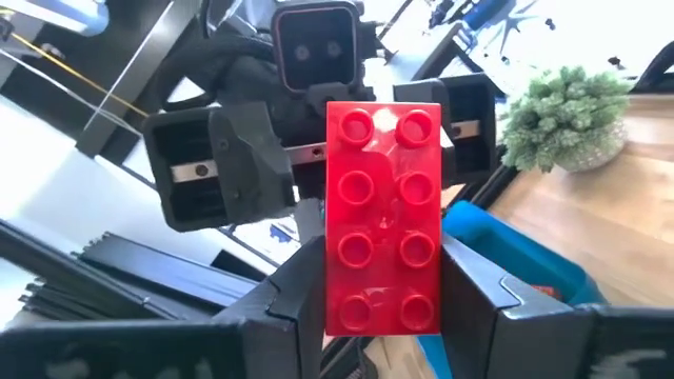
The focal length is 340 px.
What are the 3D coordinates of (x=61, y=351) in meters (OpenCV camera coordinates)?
(-0.030, 0.017, 0.036)

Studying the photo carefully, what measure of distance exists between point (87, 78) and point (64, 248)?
145.1cm

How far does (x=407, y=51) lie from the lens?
1.169m

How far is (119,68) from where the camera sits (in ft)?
9.660

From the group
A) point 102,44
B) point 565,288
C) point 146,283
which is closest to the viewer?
point 565,288

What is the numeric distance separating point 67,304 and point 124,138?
5.077ft

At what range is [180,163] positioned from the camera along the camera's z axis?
0.172 meters

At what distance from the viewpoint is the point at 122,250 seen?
2.800 meters

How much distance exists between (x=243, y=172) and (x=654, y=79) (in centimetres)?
55.1

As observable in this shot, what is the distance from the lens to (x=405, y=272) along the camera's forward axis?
0.304 ft

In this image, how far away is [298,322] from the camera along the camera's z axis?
64 millimetres

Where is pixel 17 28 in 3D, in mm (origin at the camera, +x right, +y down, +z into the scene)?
(-2470, -1221, 2564)

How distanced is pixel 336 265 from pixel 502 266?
1.491ft

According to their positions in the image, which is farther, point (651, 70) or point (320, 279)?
point (651, 70)

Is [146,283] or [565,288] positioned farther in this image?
[146,283]

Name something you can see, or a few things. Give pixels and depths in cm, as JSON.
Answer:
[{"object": "red block", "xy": [383, 219], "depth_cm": 9.4}]

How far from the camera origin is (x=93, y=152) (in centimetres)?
310.0

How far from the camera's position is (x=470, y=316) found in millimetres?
72
